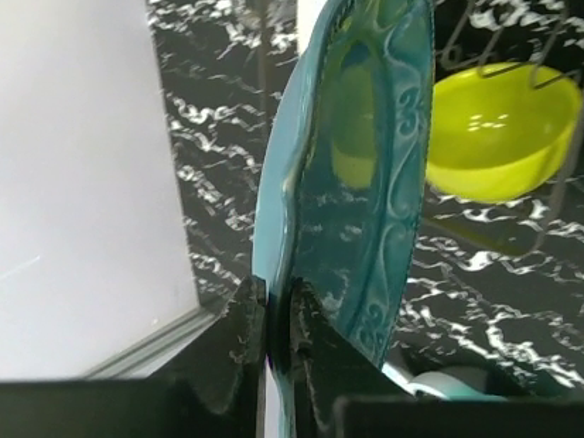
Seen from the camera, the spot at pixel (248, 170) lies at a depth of 0.73 metres.
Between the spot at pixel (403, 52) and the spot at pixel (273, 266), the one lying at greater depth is the spot at pixel (403, 52).
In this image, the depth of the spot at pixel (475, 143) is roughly 0.38 metres.
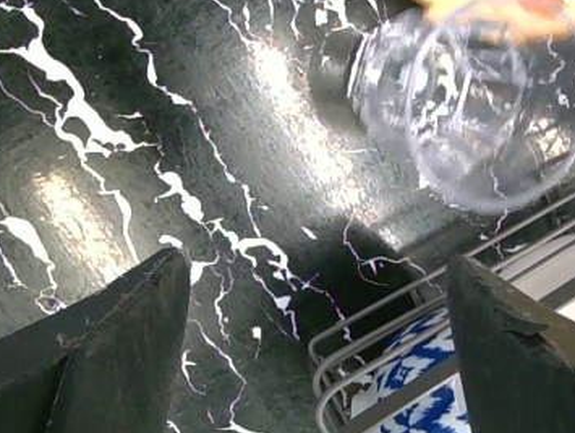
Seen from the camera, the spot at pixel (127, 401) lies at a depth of 0.11 metres.
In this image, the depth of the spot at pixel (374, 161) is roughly 0.32 metres.
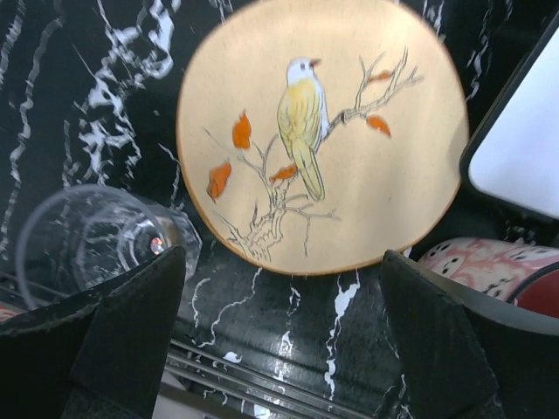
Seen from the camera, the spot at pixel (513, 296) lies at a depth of 0.14 metres.
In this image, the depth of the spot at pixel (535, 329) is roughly 0.06 metres.
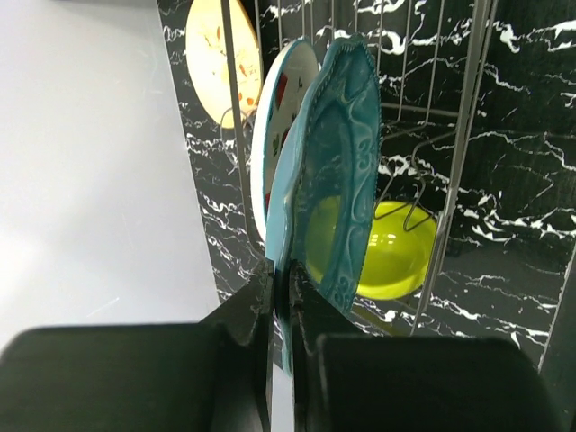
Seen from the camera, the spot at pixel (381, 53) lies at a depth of 0.37 metres.
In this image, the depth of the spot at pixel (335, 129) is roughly 0.16 metres.
